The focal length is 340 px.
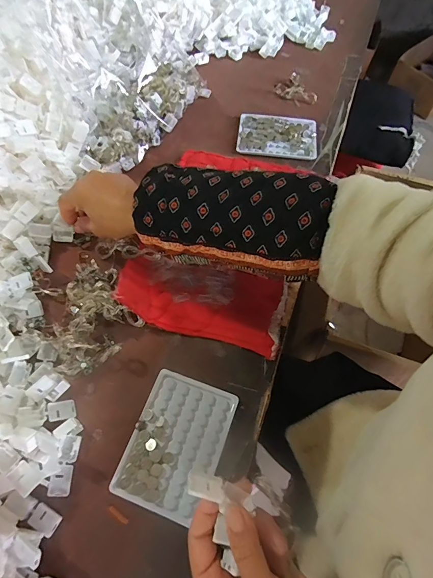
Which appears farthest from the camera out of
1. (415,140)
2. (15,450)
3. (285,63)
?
(415,140)

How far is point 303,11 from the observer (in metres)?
0.744

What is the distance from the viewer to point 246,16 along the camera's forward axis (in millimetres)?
681

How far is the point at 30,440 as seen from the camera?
1.071 feet

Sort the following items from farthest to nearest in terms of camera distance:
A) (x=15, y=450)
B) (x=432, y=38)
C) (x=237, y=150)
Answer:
(x=432, y=38) → (x=237, y=150) → (x=15, y=450)

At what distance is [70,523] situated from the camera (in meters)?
0.329

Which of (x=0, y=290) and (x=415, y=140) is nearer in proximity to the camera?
(x=0, y=290)

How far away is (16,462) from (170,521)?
0.158 meters

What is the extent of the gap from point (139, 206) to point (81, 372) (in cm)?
20.2

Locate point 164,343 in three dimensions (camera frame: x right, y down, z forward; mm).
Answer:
(-63, 66, 414)

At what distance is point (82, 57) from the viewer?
592mm

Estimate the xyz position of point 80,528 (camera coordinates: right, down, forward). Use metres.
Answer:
(-0.131, 0.230, 0.327)

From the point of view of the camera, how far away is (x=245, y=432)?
366mm

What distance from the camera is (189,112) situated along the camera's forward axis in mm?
602

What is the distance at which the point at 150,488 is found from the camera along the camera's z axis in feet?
1.103

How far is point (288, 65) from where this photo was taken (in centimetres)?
67.2

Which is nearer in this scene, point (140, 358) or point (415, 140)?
point (140, 358)

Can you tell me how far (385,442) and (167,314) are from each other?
26.3 cm

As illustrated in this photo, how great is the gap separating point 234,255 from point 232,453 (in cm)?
20.8

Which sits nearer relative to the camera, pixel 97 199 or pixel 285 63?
pixel 97 199

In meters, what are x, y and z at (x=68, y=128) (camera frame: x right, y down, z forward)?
(-0.215, -0.233, 0.493)

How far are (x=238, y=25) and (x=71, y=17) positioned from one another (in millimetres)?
317

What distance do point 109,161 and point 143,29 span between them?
32.5cm
